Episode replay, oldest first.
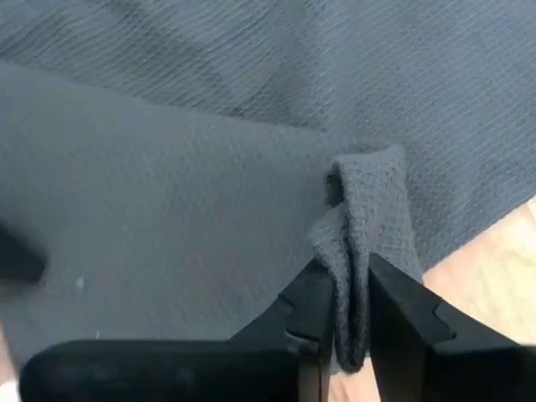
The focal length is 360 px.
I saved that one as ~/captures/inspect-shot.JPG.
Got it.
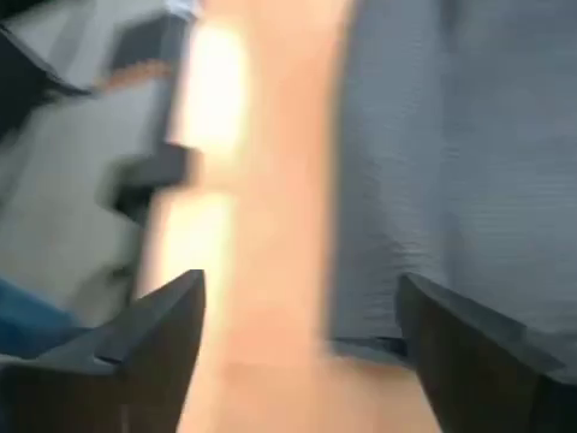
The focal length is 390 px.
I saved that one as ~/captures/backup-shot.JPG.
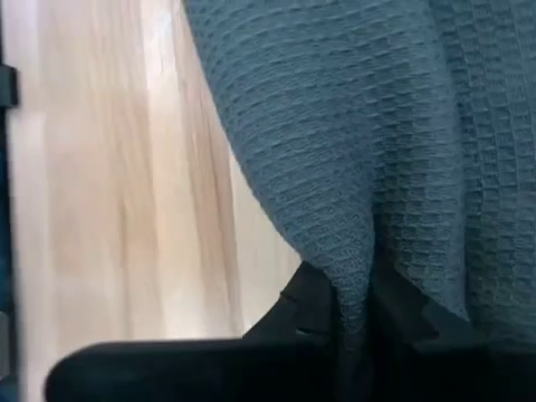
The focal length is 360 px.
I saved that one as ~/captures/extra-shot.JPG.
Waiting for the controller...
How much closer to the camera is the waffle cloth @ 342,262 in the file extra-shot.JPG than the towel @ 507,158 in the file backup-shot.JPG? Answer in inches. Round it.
3 inches

